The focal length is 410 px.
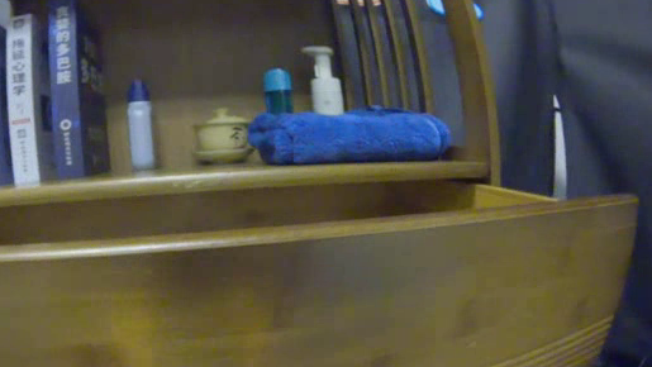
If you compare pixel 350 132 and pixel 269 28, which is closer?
pixel 350 132

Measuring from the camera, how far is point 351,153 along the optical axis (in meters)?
0.367

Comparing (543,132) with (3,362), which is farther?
(543,132)

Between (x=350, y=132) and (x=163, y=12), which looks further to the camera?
(x=163, y=12)

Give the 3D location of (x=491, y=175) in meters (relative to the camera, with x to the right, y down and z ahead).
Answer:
(0.148, -0.012, 0.348)

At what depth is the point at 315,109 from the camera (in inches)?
23.07

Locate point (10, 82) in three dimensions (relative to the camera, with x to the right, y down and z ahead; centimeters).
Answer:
(-35.7, -15.5, 37.7)

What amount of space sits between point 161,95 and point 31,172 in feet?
0.842

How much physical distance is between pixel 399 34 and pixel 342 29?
19.3cm

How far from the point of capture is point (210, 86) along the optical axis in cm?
61.5

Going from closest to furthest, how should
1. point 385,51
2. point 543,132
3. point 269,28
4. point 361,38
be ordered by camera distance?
point 385,51 < point 361,38 < point 269,28 < point 543,132

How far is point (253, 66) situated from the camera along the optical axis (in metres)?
0.635

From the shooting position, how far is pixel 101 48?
0.543 meters

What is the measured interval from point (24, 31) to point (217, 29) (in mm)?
304

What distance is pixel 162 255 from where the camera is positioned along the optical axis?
124 mm

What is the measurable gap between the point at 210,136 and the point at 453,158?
11.80 inches

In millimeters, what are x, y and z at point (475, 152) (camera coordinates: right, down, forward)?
(140, -35, 368)

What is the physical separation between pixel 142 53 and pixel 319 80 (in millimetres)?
276

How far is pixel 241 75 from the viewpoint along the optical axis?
2.066 ft

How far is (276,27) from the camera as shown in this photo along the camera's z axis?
0.643 meters

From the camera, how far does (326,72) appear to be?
586 millimetres

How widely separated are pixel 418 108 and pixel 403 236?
35.5cm

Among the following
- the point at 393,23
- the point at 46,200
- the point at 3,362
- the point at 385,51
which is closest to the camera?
the point at 3,362
